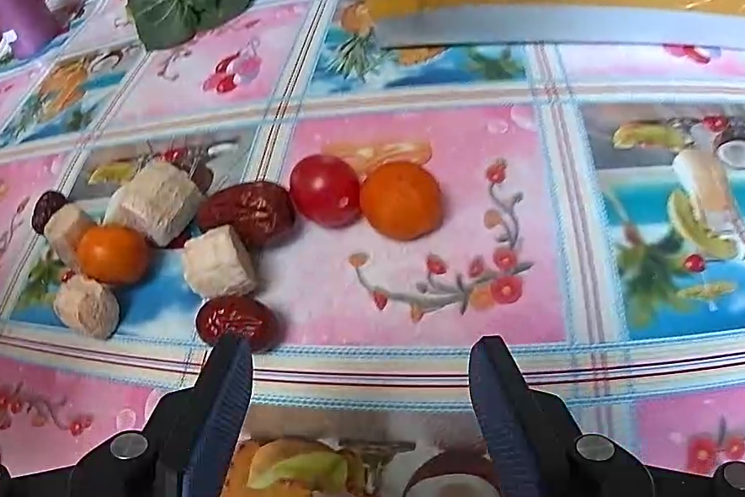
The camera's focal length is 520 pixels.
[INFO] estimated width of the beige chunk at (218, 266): 26 mm
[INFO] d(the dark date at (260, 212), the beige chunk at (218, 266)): 31 mm
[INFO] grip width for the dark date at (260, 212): 28 mm
